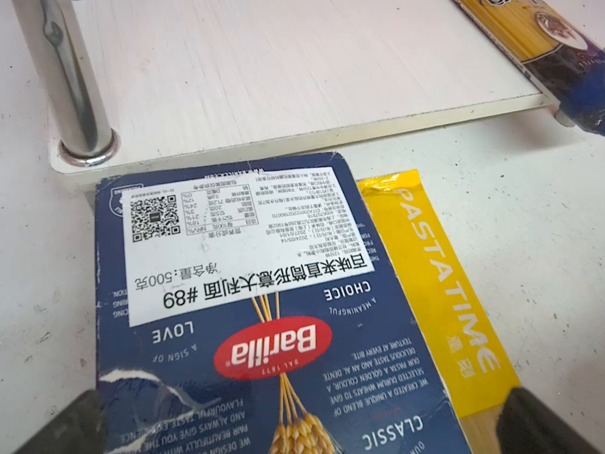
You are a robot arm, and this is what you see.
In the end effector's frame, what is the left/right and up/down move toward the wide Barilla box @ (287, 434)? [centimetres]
0.5 cm to the left and 5.8 cm down

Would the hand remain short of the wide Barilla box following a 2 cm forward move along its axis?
yes

